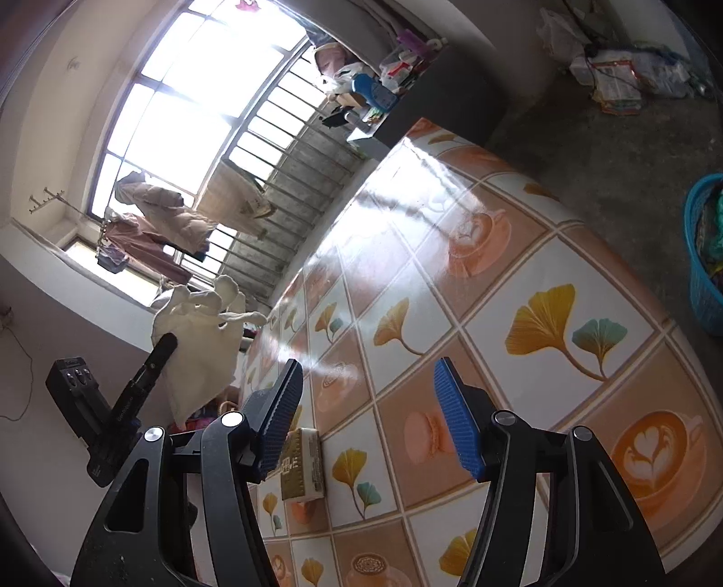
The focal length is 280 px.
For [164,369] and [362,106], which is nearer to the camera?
[164,369]

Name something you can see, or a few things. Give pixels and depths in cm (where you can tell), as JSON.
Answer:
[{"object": "gold box", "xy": [301, 470], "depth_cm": 22.0}, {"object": "towel", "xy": [199, 334], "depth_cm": 24.3}, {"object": "table", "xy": [497, 289], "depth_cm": 17.2}, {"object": "blue basket", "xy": [705, 258]}]

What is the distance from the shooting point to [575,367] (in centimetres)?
11.0

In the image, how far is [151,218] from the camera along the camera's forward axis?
55.58 inches

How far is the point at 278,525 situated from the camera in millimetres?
249

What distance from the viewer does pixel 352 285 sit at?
0.341 metres

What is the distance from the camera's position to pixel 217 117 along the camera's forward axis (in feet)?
5.693

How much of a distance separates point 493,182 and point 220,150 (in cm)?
245.0

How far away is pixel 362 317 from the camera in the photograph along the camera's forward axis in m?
0.295

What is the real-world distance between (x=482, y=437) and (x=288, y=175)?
243.3cm

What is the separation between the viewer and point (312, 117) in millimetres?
1871

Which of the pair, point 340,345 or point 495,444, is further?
point 340,345

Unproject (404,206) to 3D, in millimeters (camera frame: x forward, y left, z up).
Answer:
(316, -41, 107)

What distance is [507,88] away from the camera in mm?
843

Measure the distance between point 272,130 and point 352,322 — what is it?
2212 mm

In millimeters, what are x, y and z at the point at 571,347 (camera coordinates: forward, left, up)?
(116, -106, -27)

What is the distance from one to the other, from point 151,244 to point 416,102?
2.071m

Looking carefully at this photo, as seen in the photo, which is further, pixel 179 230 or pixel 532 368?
pixel 179 230
